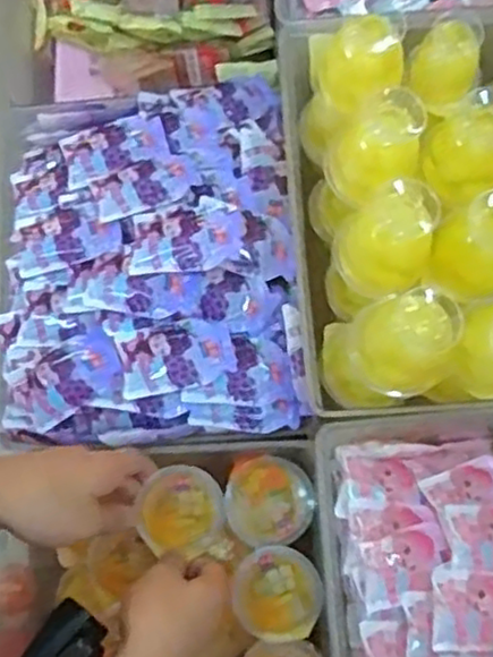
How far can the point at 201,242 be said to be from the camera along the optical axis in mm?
567

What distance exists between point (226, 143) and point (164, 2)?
207mm

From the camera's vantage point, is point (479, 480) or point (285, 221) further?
point (285, 221)

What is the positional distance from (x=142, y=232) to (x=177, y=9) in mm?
286

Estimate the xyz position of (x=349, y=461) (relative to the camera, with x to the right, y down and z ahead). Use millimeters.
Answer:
(74, 95, 535)

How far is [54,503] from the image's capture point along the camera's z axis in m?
0.502

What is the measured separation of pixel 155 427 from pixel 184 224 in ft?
0.507

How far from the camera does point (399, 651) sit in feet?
1.614

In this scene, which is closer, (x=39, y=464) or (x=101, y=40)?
(x=39, y=464)

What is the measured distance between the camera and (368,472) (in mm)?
532

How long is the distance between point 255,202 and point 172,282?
0.330ft

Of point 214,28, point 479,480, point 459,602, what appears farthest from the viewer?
point 214,28

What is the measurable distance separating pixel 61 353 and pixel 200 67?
328 mm

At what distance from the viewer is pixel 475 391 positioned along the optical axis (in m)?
0.505

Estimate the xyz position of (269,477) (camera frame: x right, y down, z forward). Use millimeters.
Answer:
(19, 120, 604)

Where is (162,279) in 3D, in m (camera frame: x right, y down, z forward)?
(-0.061, -0.036, 0.570)

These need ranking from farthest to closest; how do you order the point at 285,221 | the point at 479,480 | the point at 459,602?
1. the point at 285,221
2. the point at 479,480
3. the point at 459,602

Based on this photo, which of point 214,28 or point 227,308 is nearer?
point 227,308

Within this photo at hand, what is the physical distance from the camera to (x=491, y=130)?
50.0cm

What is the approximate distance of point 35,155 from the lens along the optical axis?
2.155 feet

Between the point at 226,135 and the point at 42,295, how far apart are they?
19.7 cm

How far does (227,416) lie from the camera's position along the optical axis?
57.6 cm

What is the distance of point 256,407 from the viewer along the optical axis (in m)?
0.573
